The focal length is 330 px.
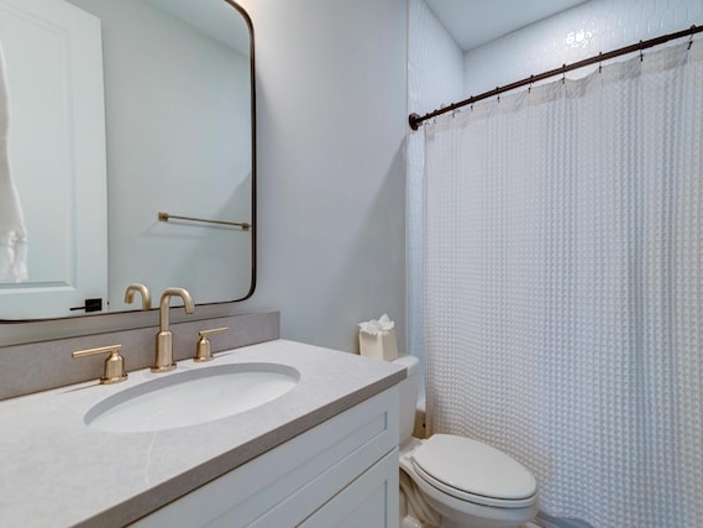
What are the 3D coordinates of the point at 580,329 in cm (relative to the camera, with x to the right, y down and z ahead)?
(89, 25, 123)

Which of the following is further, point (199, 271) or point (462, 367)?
point (462, 367)

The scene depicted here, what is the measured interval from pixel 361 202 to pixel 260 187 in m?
0.55

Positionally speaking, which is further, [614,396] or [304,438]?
[614,396]

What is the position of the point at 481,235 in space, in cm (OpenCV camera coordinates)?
(60, -13, 149)

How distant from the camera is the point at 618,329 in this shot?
114 cm

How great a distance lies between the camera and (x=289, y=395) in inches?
26.9

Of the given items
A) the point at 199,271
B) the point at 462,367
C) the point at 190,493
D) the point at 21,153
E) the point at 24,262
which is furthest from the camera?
the point at 462,367

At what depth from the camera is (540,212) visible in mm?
1330

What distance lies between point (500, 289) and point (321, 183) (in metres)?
0.91

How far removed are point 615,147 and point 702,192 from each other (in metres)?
0.30

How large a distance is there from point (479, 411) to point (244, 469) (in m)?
1.28

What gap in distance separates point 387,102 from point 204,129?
1052mm

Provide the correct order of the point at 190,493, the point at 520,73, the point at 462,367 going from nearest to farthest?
the point at 190,493 → the point at 462,367 → the point at 520,73

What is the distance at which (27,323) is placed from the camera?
73cm

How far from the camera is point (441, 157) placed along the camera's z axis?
165 cm

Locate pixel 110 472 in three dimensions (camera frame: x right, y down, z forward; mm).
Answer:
(-306, 267, 437)

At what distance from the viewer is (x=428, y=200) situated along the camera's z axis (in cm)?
170

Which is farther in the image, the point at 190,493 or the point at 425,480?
the point at 425,480

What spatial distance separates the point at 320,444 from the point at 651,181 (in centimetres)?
137

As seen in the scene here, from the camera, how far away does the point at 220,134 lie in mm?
1050

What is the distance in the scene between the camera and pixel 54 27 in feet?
2.49

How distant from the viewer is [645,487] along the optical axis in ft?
3.61
